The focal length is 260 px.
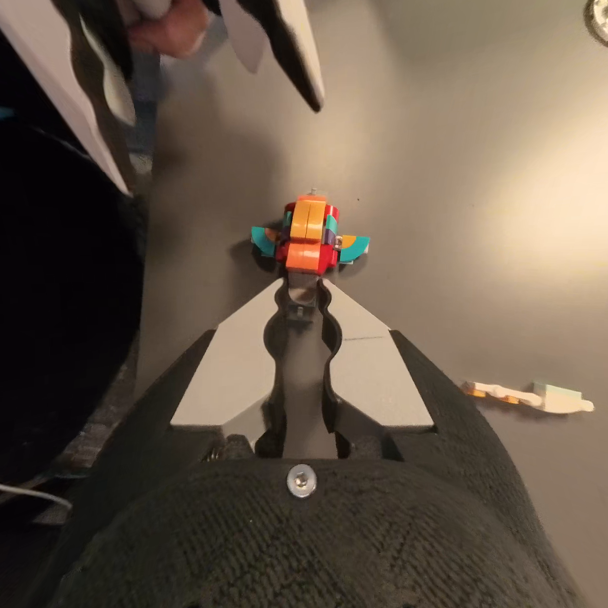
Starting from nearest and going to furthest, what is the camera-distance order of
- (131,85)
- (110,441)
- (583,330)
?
(110,441), (583,330), (131,85)

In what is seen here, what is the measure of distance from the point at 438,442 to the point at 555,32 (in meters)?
0.282

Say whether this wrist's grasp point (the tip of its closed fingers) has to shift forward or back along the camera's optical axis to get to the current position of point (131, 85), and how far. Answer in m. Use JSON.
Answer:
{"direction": "forward", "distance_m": 0.068}

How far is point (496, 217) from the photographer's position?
0.506 feet

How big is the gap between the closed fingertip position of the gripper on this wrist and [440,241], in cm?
8.7

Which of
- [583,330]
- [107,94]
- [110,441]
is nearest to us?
[110,441]

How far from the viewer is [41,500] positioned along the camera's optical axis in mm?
287

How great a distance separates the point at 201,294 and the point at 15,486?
302mm

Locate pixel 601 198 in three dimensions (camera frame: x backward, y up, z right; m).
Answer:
(-0.150, 0.062, 0.176)

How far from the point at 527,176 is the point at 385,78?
11.5cm

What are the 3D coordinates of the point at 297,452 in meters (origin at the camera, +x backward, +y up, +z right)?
(-0.141, -0.082, -0.003)

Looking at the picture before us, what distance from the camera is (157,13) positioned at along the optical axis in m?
0.135

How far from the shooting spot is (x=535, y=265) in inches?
5.79

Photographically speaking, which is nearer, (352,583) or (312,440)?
(352,583)

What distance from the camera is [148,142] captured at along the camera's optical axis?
0.264 m

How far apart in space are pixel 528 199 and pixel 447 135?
6.4 centimetres

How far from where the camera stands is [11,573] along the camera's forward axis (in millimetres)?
227

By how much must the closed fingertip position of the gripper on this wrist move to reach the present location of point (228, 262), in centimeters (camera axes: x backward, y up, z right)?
(-1.2, 1.3, -4.8)

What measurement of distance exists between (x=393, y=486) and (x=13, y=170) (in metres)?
0.324

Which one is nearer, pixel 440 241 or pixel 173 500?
pixel 173 500

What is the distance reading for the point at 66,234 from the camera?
22.7 cm

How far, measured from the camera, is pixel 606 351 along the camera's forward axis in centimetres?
13.5

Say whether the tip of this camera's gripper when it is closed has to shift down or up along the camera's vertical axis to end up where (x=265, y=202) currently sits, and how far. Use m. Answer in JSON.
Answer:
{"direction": "up", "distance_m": 0.054}

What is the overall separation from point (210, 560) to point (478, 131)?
0.235m

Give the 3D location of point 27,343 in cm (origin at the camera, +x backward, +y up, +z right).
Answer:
(-19.4, -3.0, -21.0)

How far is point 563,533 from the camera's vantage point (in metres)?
0.123

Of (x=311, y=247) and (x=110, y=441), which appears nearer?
(x=110, y=441)
